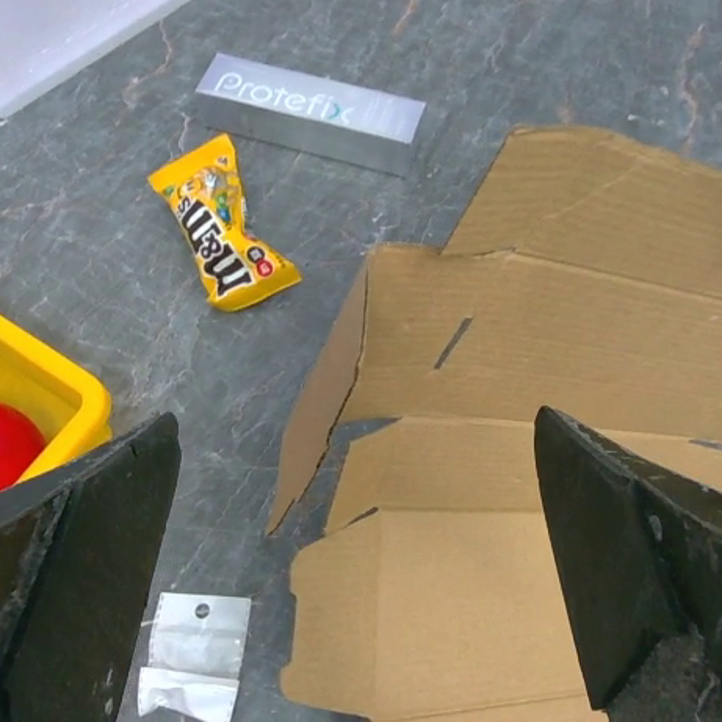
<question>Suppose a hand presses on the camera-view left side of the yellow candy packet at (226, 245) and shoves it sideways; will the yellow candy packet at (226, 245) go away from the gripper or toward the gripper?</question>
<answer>toward the gripper</answer>
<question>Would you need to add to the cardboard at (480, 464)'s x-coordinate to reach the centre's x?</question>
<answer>no</answer>
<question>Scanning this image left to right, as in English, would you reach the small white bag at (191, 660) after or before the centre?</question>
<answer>before</answer>
